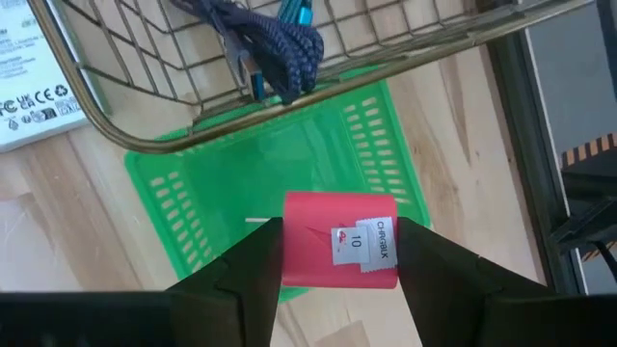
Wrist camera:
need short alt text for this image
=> Wrist-camera view of a robot-style gripper working above a wood-look tabletop with baskets on it.
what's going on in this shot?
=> A gripper is holding a pinkish-red object with white labels over a green plastic basket on a wood-grain surface, with a metal wire basket next to it.
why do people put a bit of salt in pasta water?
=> It seasons the pasta as it cooks, so it tastes less bland.
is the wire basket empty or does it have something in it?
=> It has something in it, including a bundled dark blue cord.
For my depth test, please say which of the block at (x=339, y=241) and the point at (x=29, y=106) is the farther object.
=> point at (x=29, y=106)
